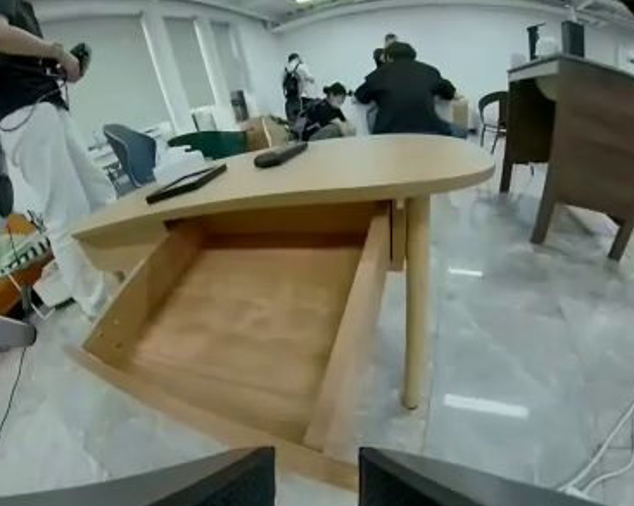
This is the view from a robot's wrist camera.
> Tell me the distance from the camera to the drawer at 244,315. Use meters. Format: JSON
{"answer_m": 0.306}
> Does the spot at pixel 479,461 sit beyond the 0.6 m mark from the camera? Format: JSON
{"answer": false}
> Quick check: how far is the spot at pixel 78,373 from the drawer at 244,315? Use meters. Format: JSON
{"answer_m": 0.918}
